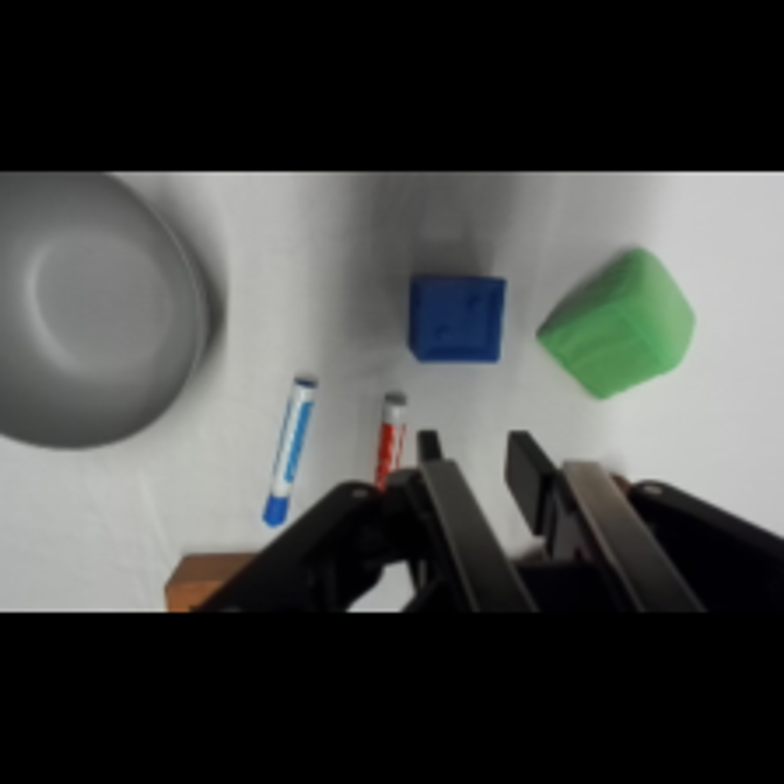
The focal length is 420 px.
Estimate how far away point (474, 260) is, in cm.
32.3
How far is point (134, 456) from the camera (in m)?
0.343
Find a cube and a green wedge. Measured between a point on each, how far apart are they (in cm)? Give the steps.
Cube: pixel (456, 320), depth ≈ 28.4 cm
Green wedge: pixel (617, 323), depth ≈ 30.5 cm
Difference across the image ≈ 11.9 cm
Depth difference = 30.5 − 28.4 = 2.1 cm
Straight-line distance = √(difference across the image² + depth difference²) = √(11.9² + 2.1²) = 12.1 cm
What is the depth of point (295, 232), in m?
0.309
